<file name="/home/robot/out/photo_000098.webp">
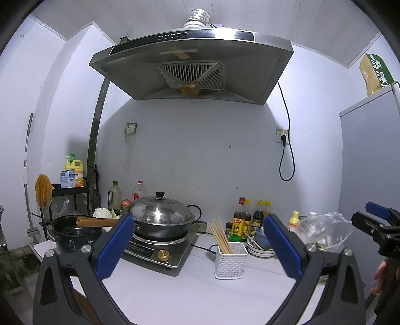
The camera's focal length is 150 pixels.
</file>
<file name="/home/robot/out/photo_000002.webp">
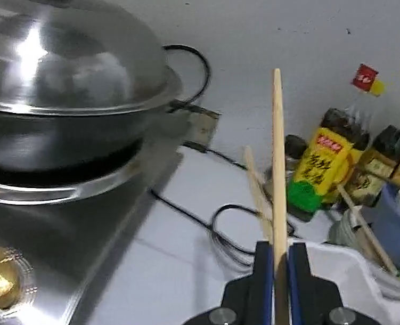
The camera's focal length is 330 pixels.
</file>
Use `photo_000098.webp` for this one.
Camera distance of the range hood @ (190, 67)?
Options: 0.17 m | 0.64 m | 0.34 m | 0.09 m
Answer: 0.64 m
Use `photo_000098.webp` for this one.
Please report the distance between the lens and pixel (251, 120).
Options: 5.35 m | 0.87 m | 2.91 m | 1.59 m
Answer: 0.87 m
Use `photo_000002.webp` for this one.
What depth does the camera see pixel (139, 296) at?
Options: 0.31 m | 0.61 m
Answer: 0.31 m
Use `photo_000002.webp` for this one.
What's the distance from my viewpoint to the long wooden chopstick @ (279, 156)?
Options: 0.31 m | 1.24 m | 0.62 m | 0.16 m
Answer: 0.16 m
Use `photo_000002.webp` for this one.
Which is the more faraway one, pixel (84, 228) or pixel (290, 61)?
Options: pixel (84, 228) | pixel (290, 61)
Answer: pixel (290, 61)
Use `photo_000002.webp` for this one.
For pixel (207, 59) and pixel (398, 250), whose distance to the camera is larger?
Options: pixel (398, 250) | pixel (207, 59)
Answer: pixel (207, 59)
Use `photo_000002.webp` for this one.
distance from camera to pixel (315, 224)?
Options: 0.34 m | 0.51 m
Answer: 0.51 m
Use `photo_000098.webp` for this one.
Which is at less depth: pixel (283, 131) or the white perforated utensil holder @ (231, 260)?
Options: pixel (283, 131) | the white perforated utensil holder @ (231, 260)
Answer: the white perforated utensil holder @ (231, 260)
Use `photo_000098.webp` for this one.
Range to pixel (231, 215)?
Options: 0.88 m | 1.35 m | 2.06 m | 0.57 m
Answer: 0.88 m
